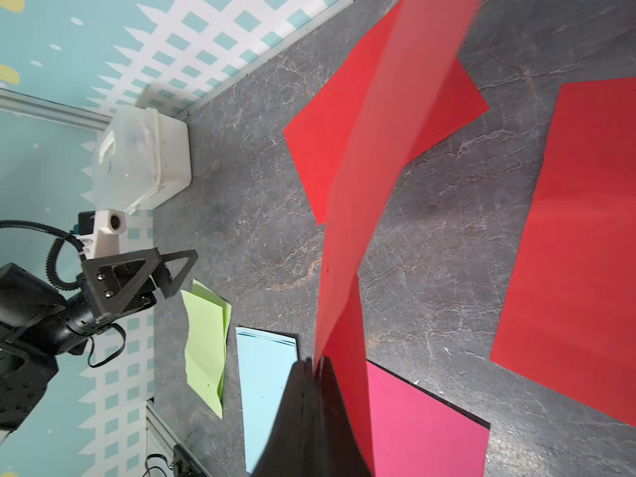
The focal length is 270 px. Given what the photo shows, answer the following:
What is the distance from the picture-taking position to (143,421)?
30.14 inches

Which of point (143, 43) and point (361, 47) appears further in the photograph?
point (143, 43)

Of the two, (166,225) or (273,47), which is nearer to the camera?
(273,47)

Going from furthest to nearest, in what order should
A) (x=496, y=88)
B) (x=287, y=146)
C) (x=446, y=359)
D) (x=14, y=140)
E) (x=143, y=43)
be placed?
(x=14, y=140), (x=143, y=43), (x=287, y=146), (x=446, y=359), (x=496, y=88)

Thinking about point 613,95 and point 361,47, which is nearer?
point 613,95

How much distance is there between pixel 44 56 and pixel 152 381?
2.540 ft

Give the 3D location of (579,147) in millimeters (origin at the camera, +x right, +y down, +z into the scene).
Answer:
(189, -61, 199)

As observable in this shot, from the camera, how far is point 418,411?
0.900ft

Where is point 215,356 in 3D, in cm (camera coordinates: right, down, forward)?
(-20.1, 21.3, 51.5)

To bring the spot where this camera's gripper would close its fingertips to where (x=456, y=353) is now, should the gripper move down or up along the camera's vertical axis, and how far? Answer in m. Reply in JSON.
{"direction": "down", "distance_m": 0.051}

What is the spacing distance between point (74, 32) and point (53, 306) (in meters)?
0.39

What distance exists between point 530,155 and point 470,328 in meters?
0.14

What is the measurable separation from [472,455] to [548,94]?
0.29 meters

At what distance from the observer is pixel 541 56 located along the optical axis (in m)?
0.21

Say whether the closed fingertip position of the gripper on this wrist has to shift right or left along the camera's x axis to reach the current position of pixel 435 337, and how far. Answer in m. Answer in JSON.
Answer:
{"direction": "right", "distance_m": 0.116}

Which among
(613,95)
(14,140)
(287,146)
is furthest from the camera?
(14,140)

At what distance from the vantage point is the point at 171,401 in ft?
2.16

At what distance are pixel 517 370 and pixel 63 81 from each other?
0.85 meters

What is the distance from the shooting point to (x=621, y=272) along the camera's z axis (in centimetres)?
18.9

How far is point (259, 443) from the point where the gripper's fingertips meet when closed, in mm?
437

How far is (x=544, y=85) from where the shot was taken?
21.0 cm

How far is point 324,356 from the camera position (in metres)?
0.09

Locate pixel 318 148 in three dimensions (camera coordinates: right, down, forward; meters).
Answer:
(0.000, -0.112, 0.350)

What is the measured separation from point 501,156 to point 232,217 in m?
0.40

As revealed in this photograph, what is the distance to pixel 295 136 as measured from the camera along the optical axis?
37.6cm

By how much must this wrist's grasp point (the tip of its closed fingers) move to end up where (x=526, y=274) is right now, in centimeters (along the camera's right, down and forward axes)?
(16.9, -2.1, 12.4)

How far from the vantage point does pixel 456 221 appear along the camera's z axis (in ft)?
0.82
